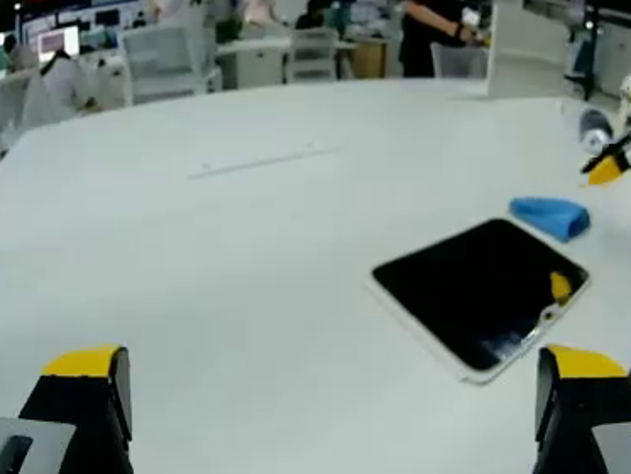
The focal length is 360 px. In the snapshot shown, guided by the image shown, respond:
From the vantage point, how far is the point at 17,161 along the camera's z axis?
24.12 inches

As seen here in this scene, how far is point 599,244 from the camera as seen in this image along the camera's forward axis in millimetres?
397

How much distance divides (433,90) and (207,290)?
3.926ft

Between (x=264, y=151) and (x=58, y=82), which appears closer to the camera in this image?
(x=264, y=151)

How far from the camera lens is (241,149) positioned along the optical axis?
0.645 metres

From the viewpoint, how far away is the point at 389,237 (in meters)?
0.421

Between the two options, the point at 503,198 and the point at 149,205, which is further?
the point at 503,198

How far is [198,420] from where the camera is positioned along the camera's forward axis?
22.5 cm

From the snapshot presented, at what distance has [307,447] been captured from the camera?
214 millimetres

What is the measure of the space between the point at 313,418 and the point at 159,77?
199.5 centimetres

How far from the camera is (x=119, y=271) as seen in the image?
35.2cm

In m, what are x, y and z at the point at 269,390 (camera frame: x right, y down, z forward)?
(-0.034, 0.116, 0.253)

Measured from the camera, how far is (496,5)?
36.44 inches

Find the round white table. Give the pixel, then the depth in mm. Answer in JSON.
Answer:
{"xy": [186, 270], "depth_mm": 364}

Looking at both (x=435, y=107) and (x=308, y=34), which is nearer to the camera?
(x=435, y=107)

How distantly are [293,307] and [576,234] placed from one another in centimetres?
40.7

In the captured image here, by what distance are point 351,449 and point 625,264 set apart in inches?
16.95

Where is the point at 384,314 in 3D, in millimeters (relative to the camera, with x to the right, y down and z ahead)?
(63, 71, 320)

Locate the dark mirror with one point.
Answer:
[481,286]

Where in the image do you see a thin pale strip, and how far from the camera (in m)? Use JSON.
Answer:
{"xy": [254, 163], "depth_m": 0.595}

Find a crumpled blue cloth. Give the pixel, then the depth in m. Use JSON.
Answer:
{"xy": [550, 217], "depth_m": 0.422}
